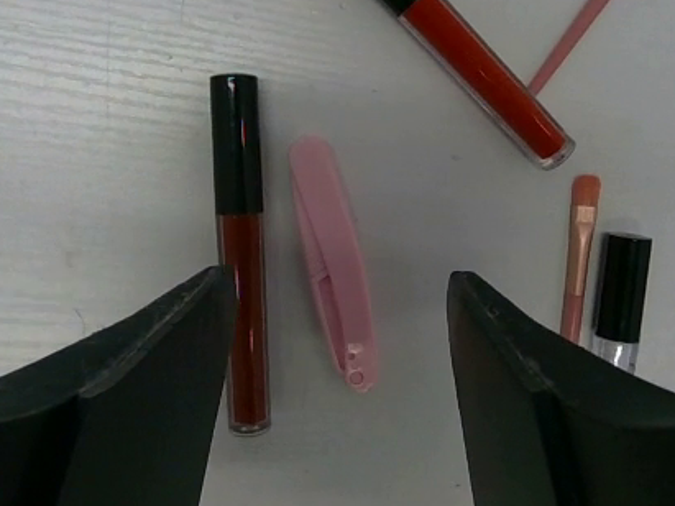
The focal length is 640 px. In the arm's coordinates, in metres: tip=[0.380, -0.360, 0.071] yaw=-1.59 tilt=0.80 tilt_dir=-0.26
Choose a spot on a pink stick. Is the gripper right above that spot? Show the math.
Pink stick: at (335, 262)
Where the gripper would land: (312, 251)
Error right in the image ~ 0.006 m
Error up in the image ~ -0.003 m
Image right, in the arm's axes = (cos(yaw), sin(yaw)) = (cos(-1.59), sin(-1.59)) = (-0.019, -1.000)
Image up, in the arm's axes = (-sin(yaw), cos(yaw)) = (1.000, -0.019)
Move = error right * image right + error up * image up = 0.006 * (-0.019, -1.000) + (-0.003) * (1.000, -0.019) = (-0.003, -0.006) m
Goal = tip + move = (0.380, -0.360) + (-0.003, -0.006) = (0.377, -0.366) m
Distance to move = sqrt((-0.003)**2 + (-0.006)**2) = 0.007 m
Lined up (within 0.02 m)? 0.007 < 0.02, so yes
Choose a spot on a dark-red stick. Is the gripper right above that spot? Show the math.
Dark-red stick: at (238, 248)
Where the gripper would land: (312, 251)
Error right in the image ~ -0.022 m
Error up in the image ~ 0.003 m
Image right, in the arm's axes = (cos(yaw), sin(yaw)) = (cos(-1.59), sin(-1.59)) = (-0.019, -1.000)
Image up, in the arm's axes = (-sin(yaw), cos(yaw)) = (1.000, -0.019)
Move = error right * image right + error up * image up = -0.022 * (-0.019, -1.000) + 0.003 * (1.000, -0.019) = (0.003, 0.022) m
Goal = tip + move = (0.380, -0.360) + (0.003, 0.022) = (0.383, -0.338) m
Distance to move = sqrt(0.003**2 + 0.022**2) = 0.022 m
Lined up (within 0.02 m)? 0.022 >= 0.02, so no
